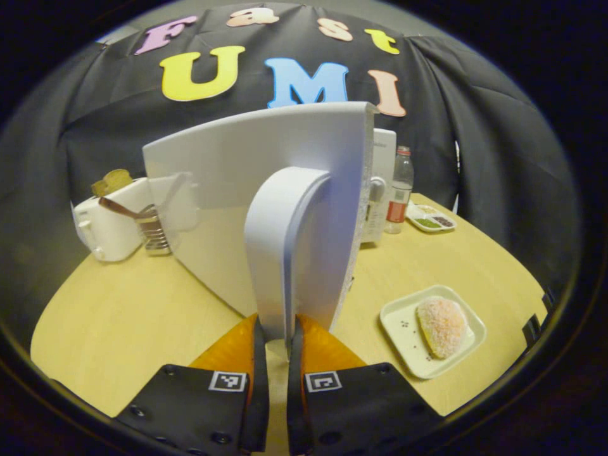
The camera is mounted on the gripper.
For the wooden table at (125,329) and the white toaster at (109,221), whose distance to the camera is larger?
Options: the wooden table | the white toaster
Answer:
the white toaster
nearer the camera? the small white plate at (401,326) or the metal rack at (154,231)
Options: the metal rack | the small white plate
Answer:
the small white plate
I wonder if the surface at (330,364) is further away from the camera than the surface at (344,308).
Options: No | Yes
Answer:
No
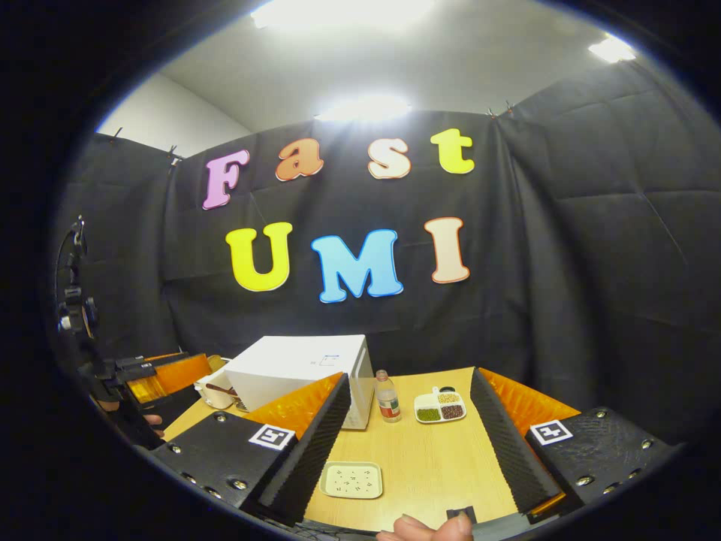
For the bottle at (387,397) and the surface at (472,303), whose distance to the camera is larger?
Options: the surface at (472,303) | the bottle at (387,397)
Answer:
the surface at (472,303)
nearer the camera? the surface at (606,350) or the surface at (385,229)
Options: the surface at (606,350) | the surface at (385,229)
Answer:
the surface at (606,350)
I wonder if the surface at (573,311) is further away from the camera than the surface at (553,218).
Options: No | Yes
Answer:
No
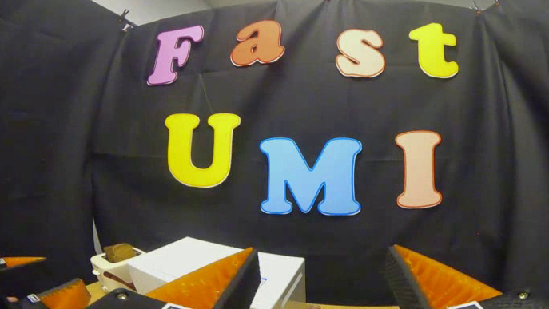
For the microwave at (282,283) and the surface at (352,193), whose distance to the camera is larger?
Options: the surface at (352,193) | the microwave at (282,283)
Answer:
the surface at (352,193)
nearer the camera? the surface at (356,255) or the surface at (292,74)
Options: the surface at (292,74) | the surface at (356,255)
Answer:
the surface at (356,255)
I wonder if the surface at (204,85) is further away from the camera than the surface at (490,214).
Options: No | Yes
Answer:
Yes
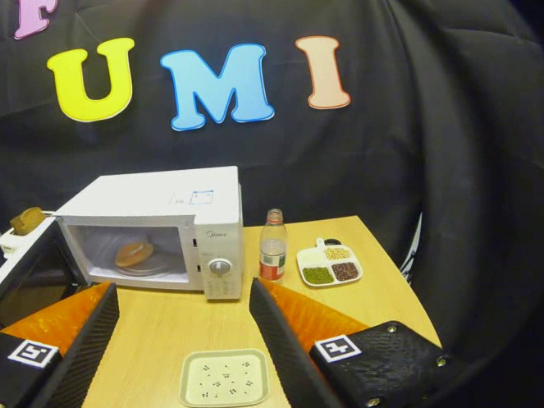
For the plate at (144,266) and the surface at (315,145), whose distance to the camera is larger?
Options: the surface at (315,145) | the plate at (144,266)
Answer:
the surface at (315,145)
nearer the camera? the surface at (255,219) or the bottle at (273,246)
Options: the bottle at (273,246) | the surface at (255,219)
Answer:
the bottle at (273,246)
I wonder if the surface at (370,75) is further away from the camera than the surface at (320,260).
Options: No | Yes
Answer:
Yes
